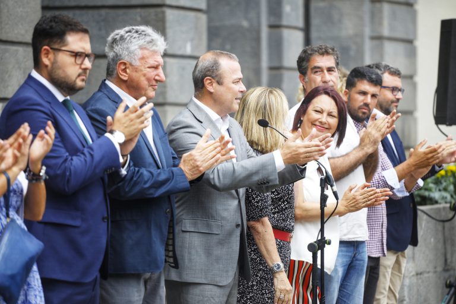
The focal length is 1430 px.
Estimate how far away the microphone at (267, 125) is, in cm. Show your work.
Opposite edges: (257, 120), (287, 138)
Real span parallel to the image plane ≈ 19.1 cm
Apparent span = √((287 − 257)² + (138 − 120)²) = 35 px
Depth = focal length × real span / apparent span = 1430 × 19.1 / 35 = 780.4 cm
